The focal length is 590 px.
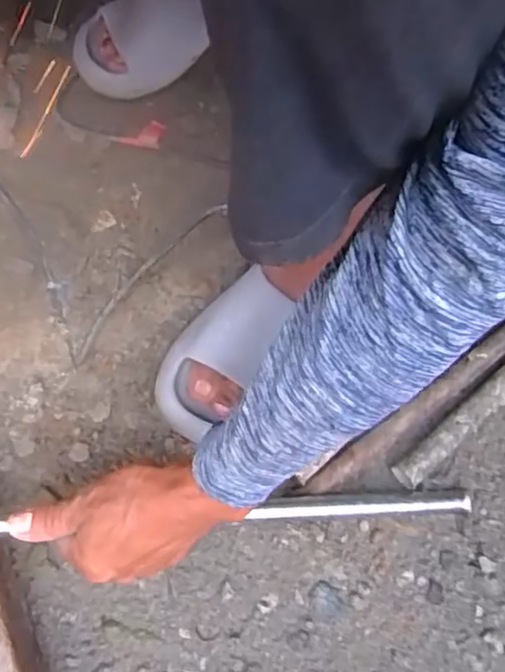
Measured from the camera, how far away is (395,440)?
0.534 metres

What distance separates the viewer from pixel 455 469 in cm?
53.1

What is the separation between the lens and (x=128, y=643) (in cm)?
47.5

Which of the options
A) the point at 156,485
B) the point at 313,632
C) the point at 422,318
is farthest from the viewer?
the point at 313,632

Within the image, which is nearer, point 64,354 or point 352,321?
point 352,321

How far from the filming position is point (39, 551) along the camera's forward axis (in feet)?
1.597

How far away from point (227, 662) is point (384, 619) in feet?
0.426

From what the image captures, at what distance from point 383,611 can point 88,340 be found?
33.5 centimetres

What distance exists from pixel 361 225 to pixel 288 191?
90mm

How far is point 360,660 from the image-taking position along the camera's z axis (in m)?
0.483

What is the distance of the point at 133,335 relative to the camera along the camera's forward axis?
1.780ft

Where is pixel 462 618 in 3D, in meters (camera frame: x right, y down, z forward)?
(0.164, 0.219, 0.501)

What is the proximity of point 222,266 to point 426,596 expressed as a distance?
0.334 meters

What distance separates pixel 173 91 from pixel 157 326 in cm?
27.1

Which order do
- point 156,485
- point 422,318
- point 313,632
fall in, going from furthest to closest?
1. point 313,632
2. point 156,485
3. point 422,318

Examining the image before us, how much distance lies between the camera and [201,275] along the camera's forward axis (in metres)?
0.570

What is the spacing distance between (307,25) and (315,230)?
13.7 centimetres

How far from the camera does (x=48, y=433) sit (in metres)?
0.516

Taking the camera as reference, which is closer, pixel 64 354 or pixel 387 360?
pixel 387 360

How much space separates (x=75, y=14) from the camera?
65.7 cm

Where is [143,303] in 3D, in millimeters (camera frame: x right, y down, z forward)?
(-106, -35, 553)

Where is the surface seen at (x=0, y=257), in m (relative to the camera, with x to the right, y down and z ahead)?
(-0.240, -0.078, 0.535)
